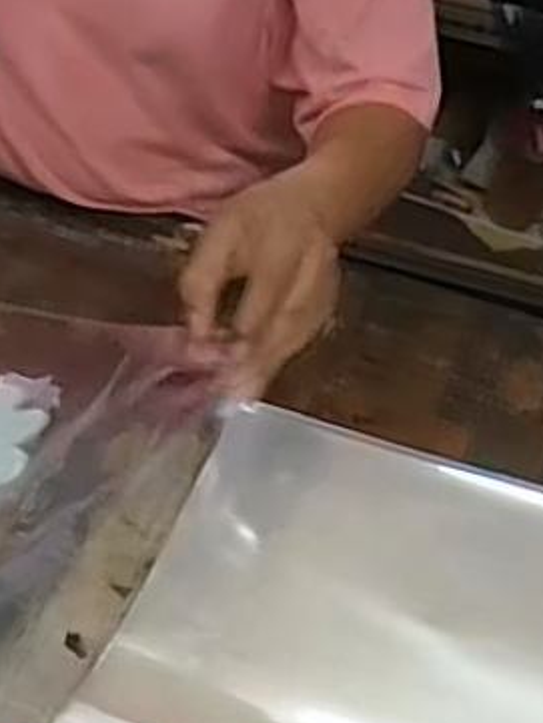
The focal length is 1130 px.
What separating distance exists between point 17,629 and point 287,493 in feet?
0.59

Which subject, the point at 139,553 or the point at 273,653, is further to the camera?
the point at 139,553

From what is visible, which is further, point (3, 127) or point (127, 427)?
point (3, 127)

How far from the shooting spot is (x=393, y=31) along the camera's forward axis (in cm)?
87.2

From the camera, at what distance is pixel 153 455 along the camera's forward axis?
30.13 inches

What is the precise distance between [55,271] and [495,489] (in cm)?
50.9

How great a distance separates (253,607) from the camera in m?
0.64

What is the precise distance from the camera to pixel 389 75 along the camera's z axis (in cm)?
87.5

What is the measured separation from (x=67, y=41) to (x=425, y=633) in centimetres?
61.1

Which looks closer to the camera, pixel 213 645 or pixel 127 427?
pixel 213 645

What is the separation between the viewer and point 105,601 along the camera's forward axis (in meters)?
0.70

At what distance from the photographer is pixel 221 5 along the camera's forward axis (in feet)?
2.99

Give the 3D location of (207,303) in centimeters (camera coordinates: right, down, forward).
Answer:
(-3.6, -3.2, 64.1)

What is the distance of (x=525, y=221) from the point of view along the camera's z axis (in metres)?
1.83

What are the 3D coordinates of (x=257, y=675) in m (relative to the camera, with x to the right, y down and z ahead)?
(-0.008, 0.176, 0.621)

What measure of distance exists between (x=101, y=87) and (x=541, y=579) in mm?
594

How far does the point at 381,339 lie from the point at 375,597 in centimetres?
32.7

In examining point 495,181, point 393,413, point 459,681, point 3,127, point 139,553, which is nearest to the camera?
point 459,681

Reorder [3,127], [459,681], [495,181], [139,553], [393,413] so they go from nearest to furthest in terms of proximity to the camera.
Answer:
[459,681] < [139,553] < [393,413] < [3,127] < [495,181]

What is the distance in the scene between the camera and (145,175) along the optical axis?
1.02 meters

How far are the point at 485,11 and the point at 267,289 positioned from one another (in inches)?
41.96

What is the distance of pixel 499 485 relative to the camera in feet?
2.17

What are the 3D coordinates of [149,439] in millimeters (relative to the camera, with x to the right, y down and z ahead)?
(-83, 53, 766)
